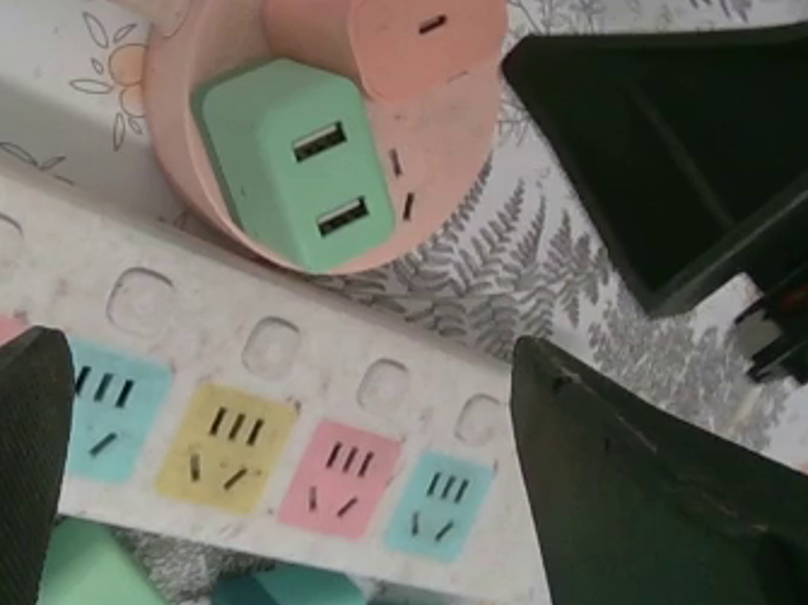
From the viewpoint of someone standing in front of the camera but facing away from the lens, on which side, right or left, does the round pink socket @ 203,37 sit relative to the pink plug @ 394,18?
left

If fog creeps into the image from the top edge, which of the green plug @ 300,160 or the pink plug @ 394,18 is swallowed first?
the pink plug

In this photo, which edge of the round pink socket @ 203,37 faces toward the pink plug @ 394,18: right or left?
right

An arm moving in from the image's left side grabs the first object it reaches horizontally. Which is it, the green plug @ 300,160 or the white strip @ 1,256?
the white strip

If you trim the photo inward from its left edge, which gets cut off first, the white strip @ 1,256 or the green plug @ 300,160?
the white strip

